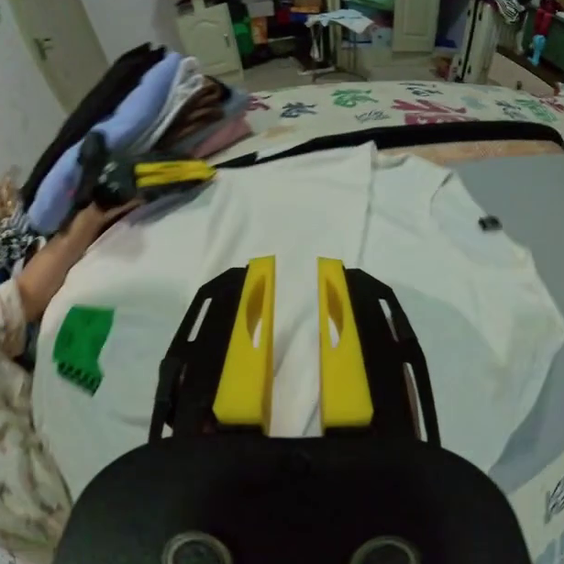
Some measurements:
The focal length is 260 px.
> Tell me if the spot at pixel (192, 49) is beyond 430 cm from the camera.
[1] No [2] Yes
[1] No
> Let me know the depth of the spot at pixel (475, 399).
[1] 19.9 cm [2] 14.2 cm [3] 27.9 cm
[3] 27.9 cm
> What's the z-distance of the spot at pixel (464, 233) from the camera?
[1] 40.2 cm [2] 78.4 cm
[1] 40.2 cm
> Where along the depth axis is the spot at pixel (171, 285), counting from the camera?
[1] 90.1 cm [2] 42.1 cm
[2] 42.1 cm
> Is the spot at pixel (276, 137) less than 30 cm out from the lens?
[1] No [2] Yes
[1] No
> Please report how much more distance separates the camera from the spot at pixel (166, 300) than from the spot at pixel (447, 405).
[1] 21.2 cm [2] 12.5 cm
[2] 12.5 cm
